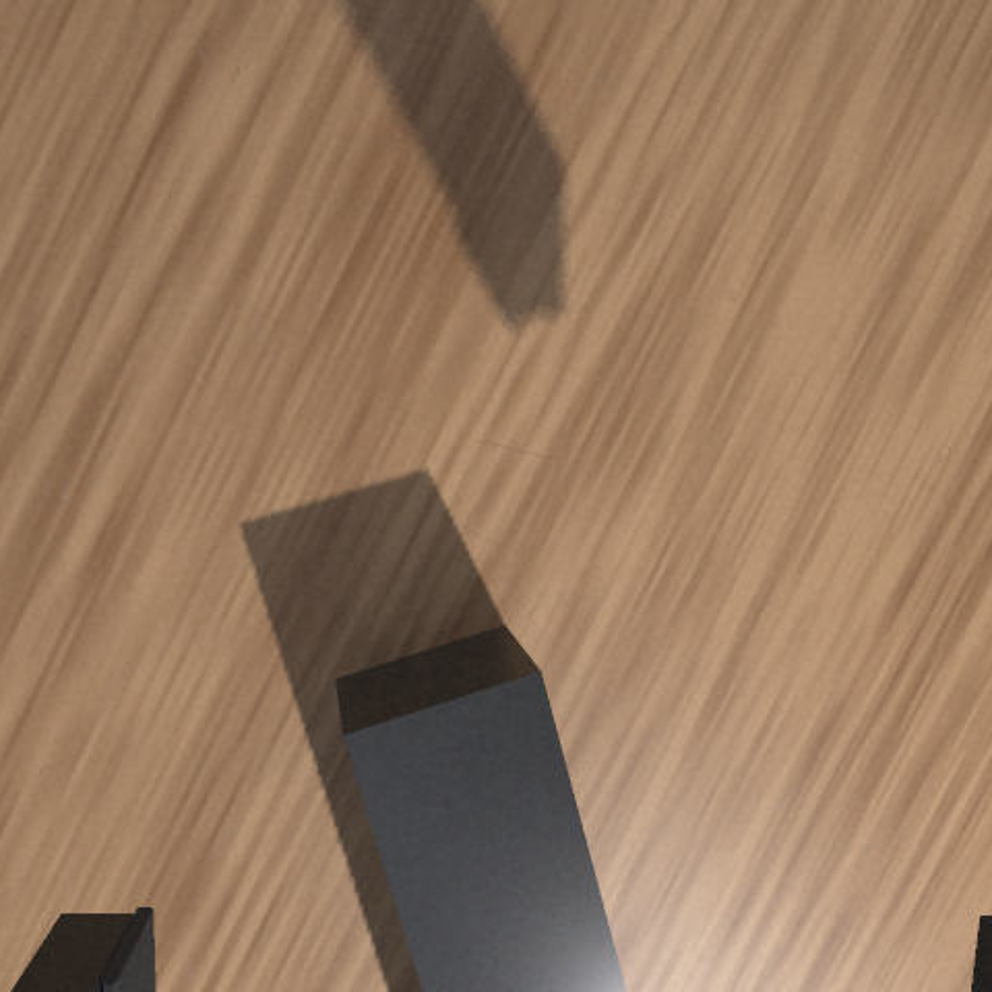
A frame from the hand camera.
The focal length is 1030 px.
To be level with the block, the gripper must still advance 0.048 m.
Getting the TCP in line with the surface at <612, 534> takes 0.018 m to the right and 0.042 m up.
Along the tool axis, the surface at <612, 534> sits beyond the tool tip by 0.084 m.
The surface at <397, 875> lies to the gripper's left.
